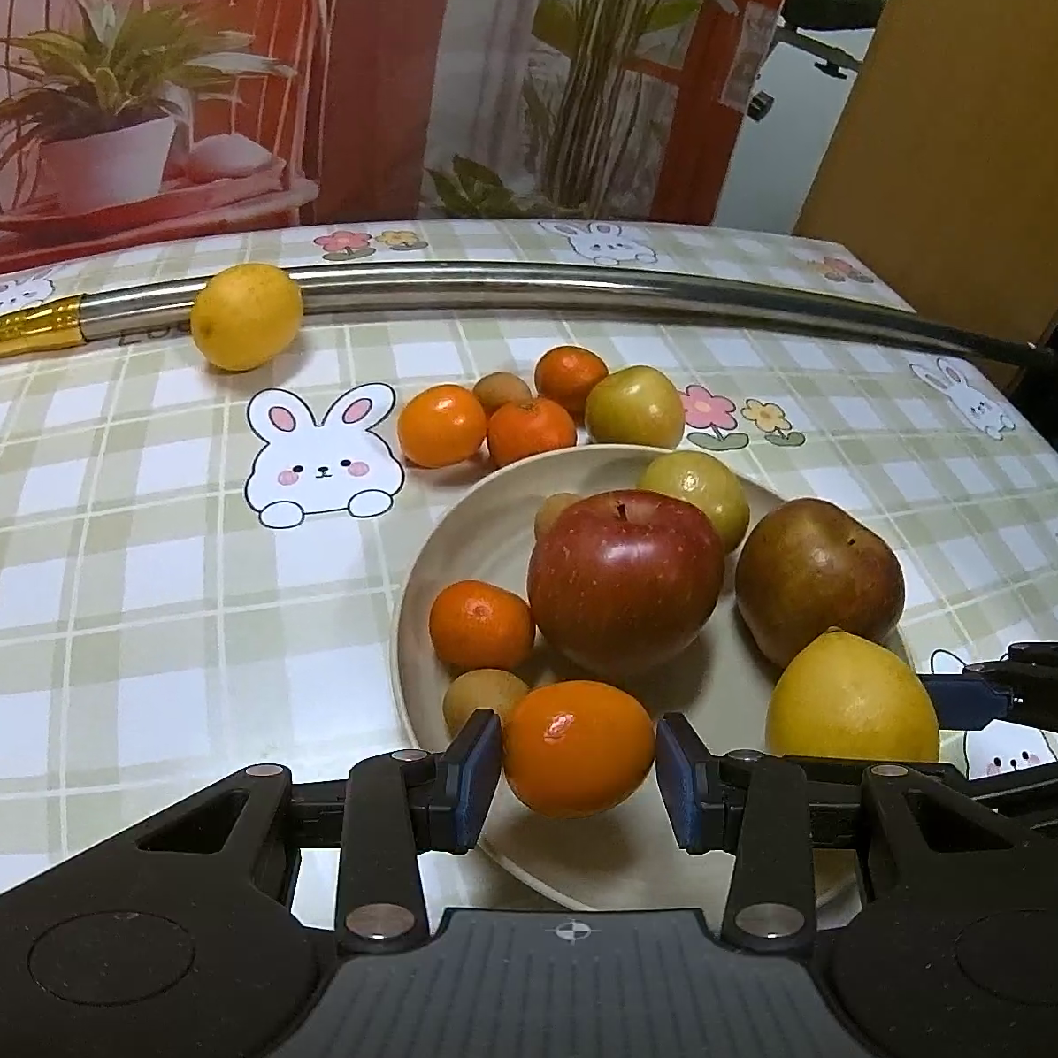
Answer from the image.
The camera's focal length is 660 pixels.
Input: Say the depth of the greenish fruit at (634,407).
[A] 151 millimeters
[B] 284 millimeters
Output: B
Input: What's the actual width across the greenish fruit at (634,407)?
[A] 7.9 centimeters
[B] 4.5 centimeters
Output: B
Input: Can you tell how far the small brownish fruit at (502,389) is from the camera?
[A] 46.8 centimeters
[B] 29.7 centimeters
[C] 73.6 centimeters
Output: B
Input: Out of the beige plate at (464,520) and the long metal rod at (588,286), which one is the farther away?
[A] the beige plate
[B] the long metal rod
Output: B
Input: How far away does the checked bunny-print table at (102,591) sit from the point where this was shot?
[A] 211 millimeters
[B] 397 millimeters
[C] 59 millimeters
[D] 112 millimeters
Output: A
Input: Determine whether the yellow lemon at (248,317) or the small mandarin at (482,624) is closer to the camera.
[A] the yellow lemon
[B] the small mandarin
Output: B
